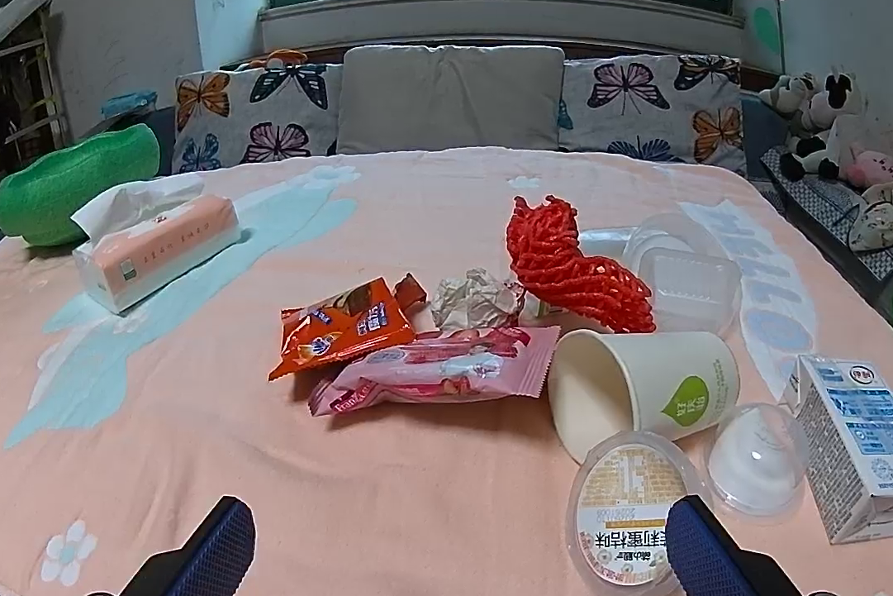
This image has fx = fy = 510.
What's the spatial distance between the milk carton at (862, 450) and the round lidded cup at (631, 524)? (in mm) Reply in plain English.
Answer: Somewhere around 132 mm.
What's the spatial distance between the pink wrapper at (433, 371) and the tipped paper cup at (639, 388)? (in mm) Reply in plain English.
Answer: Somewhere around 94 mm.
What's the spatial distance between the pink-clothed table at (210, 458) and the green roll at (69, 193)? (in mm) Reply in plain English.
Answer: Somewhere around 450 mm.
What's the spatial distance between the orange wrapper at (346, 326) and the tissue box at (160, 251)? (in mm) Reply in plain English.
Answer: Somewhere around 250 mm.
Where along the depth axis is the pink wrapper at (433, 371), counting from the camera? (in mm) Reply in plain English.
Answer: Somewhere near 238 mm.
